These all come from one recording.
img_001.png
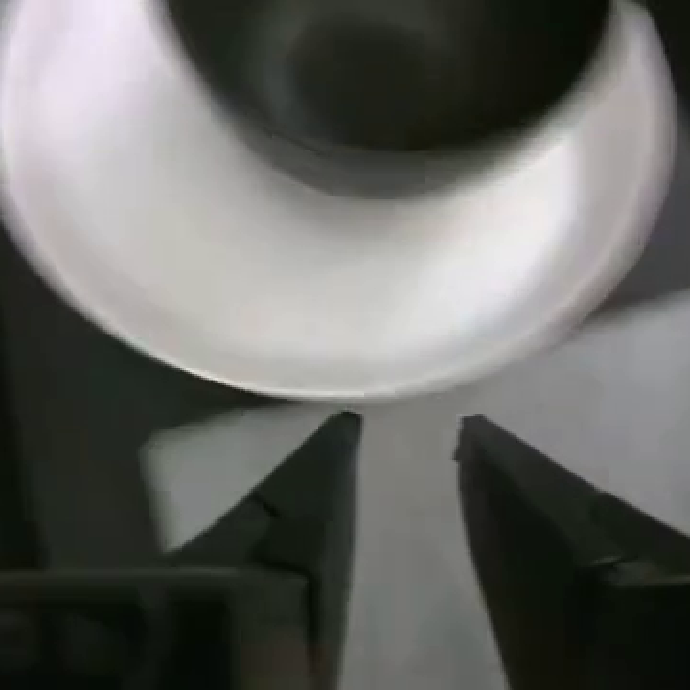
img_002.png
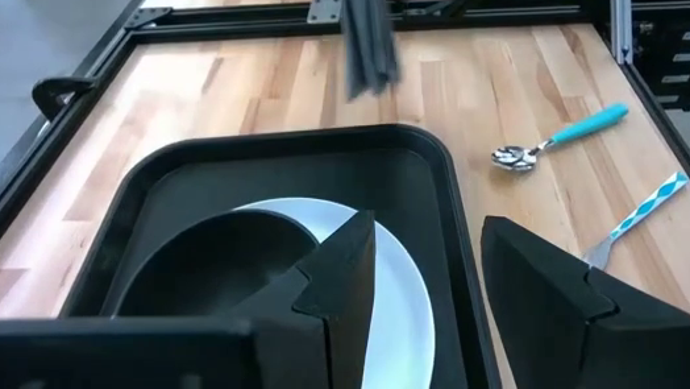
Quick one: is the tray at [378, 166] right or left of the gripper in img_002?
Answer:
Left.
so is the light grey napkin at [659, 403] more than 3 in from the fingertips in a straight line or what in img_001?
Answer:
Yes.
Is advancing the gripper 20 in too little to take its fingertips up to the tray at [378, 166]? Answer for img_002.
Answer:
No.
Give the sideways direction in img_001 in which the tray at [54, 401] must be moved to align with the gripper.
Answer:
Right.
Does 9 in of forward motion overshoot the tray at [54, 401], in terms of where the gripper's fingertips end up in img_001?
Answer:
Yes.
